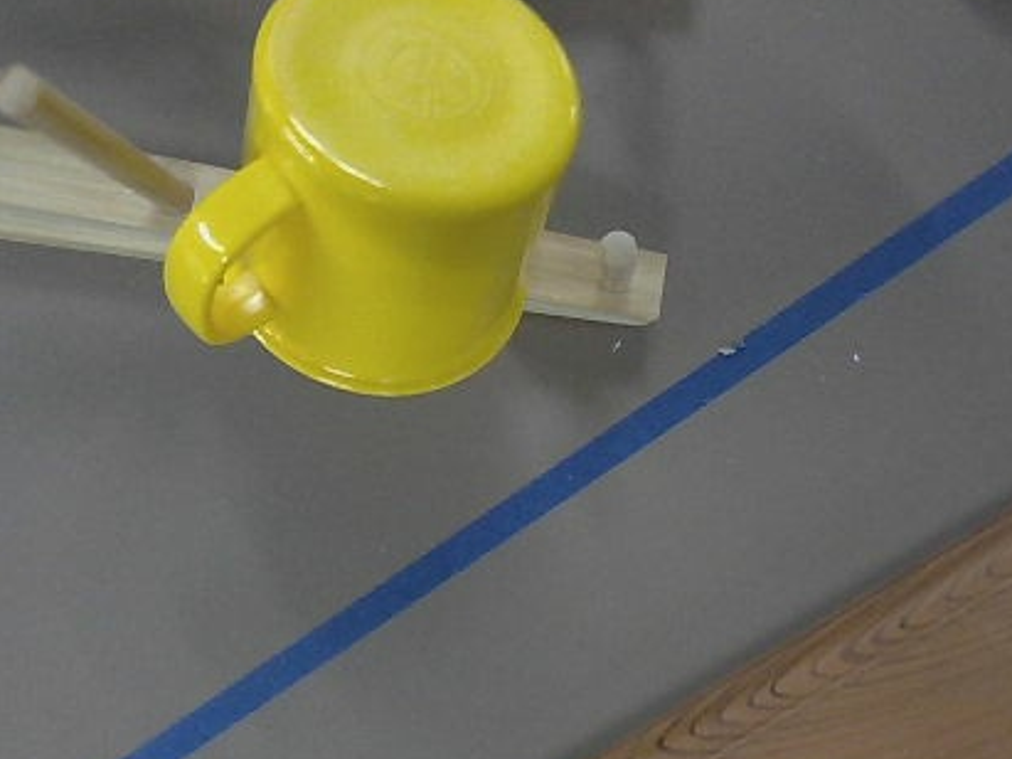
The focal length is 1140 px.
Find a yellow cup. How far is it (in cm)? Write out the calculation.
Position in the image: (414, 109)
Edge pixels: (247, 125), (543, 226)
Size in pixels = sqrt((543 - 247)^2 + (226 - 125)^2) = 313 px
Physical size ≈ 6.3 cm
Distance from the camera = focal length * physical size / size in pixels = 1140 * 6.3 / 313 = 22.9 cm
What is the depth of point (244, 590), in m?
0.331
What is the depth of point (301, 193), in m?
0.220
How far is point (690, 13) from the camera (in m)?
0.326
